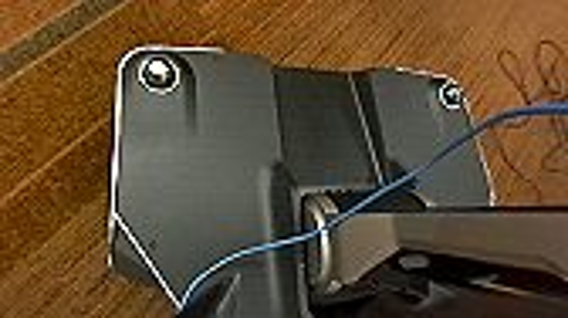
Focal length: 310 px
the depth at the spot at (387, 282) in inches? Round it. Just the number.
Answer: 12
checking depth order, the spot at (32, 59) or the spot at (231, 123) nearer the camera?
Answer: spot at (231, 123)
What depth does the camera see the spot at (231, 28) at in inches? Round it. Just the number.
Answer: 31
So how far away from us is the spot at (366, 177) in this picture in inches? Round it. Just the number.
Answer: 21
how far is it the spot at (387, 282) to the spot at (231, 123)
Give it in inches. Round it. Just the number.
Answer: 11
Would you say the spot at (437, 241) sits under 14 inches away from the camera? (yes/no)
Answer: yes
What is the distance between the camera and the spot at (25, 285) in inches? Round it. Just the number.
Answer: 23
